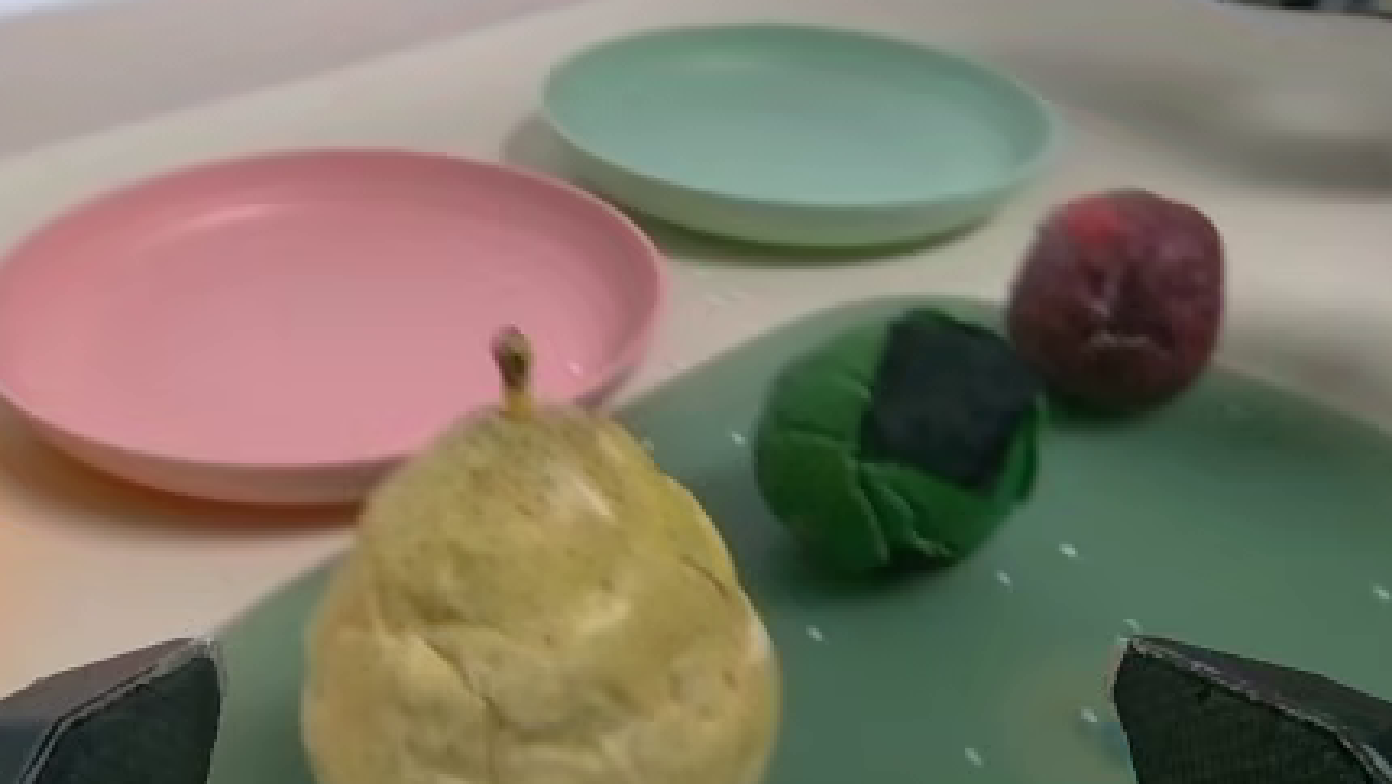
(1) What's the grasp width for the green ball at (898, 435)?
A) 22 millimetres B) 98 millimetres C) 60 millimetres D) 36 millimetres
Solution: C) 60 millimetres
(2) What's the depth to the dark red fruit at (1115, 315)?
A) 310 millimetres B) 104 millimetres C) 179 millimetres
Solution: A) 310 millimetres
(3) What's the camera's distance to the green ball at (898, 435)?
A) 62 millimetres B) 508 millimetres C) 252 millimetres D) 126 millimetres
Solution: C) 252 millimetres
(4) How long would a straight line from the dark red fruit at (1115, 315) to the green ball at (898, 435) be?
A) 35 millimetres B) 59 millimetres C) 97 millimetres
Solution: C) 97 millimetres
